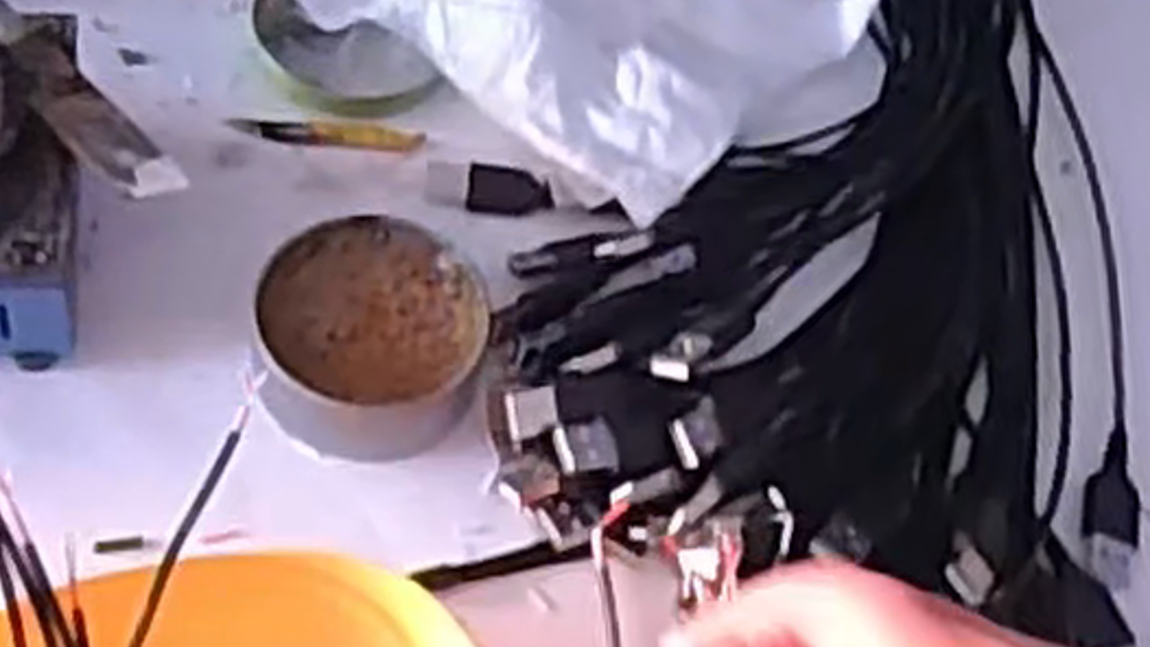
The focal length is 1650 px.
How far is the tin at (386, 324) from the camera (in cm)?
45.6
